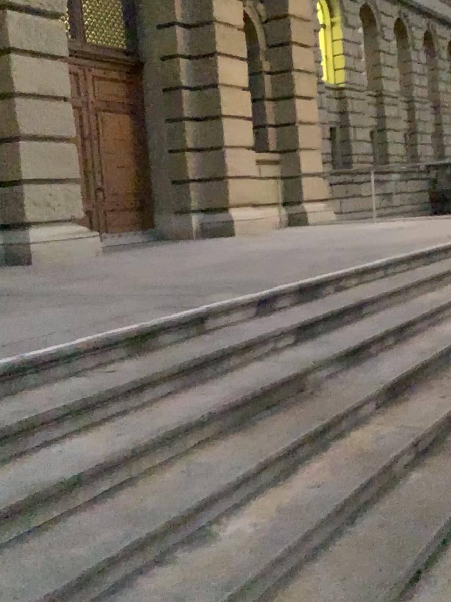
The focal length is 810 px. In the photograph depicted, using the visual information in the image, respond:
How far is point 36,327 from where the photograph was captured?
4096 millimetres

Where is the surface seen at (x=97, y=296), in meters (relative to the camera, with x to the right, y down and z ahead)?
(-0.74, -0.02, 4.79)

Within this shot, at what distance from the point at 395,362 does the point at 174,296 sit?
4.29ft

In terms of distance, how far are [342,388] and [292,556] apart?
4.39 feet

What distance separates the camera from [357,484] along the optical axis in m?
3.39

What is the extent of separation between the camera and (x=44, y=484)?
277 cm

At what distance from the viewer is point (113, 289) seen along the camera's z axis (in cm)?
497

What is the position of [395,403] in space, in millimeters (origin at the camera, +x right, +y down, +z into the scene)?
(879, 531, 4216)

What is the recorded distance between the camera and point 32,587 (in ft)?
7.74

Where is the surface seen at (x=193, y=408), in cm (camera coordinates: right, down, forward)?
(-14, 46, 353)

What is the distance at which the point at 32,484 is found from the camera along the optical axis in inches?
108

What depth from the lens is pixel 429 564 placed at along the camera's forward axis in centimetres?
303

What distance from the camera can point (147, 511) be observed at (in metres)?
2.82

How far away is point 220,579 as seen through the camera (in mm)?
2540
